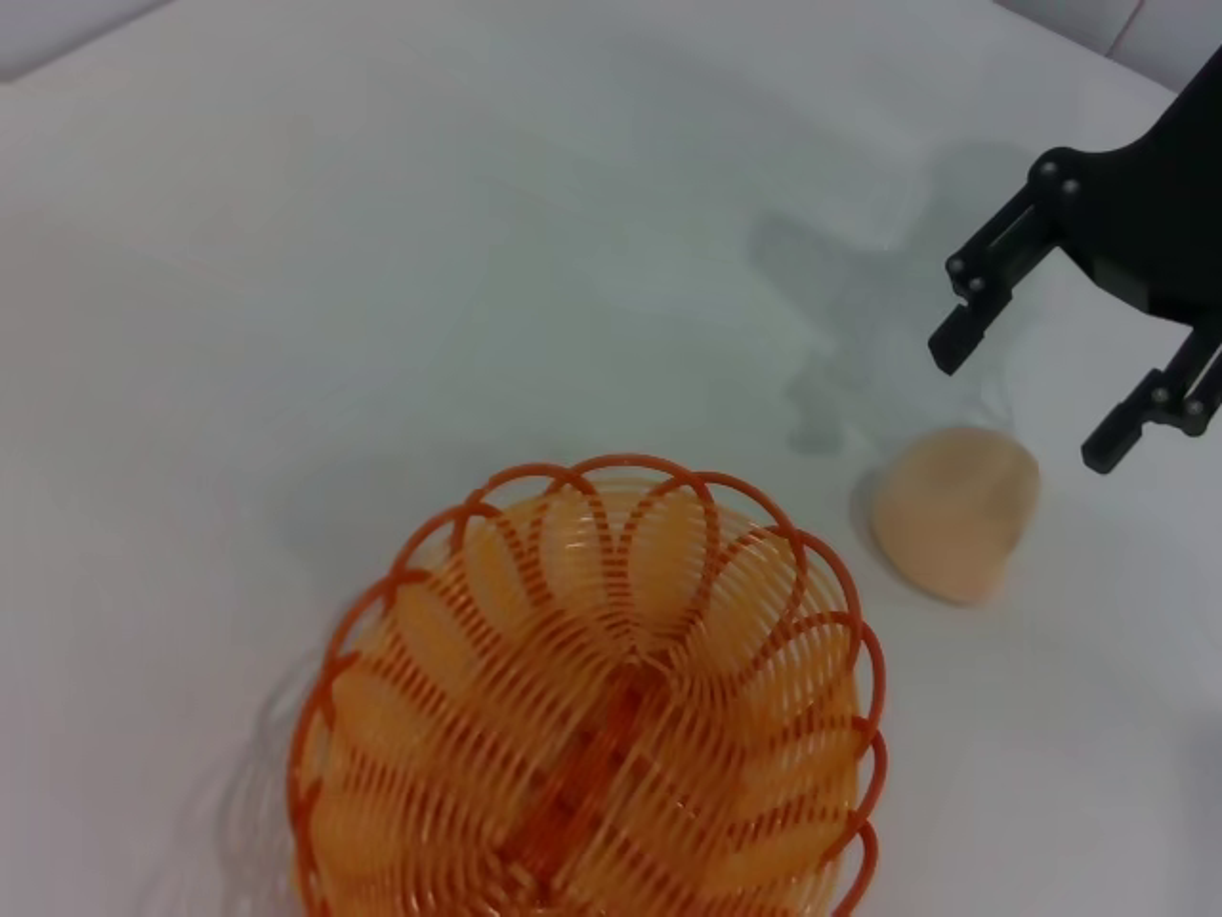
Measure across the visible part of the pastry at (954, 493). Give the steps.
Physical size ≈ 6.0 cm
Edge pixels: (910, 583), (987, 429)
Size in the image = √((987 − 910)² + (583 − 429)²) = 172 px
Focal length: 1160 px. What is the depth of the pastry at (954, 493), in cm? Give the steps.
Depth = focal length × physical size / size in the image = 1160 × 6.0 / 172 = 40.5 cm
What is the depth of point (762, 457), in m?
0.428
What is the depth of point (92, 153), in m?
0.431
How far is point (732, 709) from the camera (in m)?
0.331
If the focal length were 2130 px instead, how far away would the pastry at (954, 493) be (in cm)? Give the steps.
Depth = focal length × physical size / size in the image = 2130 × 6.0 / 172 = 74.3 cm
